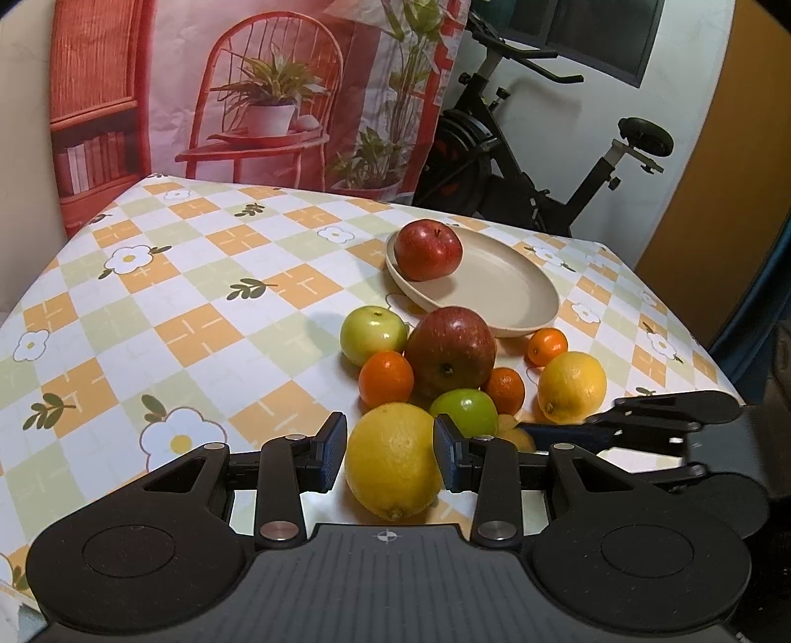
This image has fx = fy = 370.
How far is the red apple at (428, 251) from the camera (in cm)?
36.4
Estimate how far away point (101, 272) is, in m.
0.29
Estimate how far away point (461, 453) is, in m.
0.11
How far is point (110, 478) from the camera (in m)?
0.16
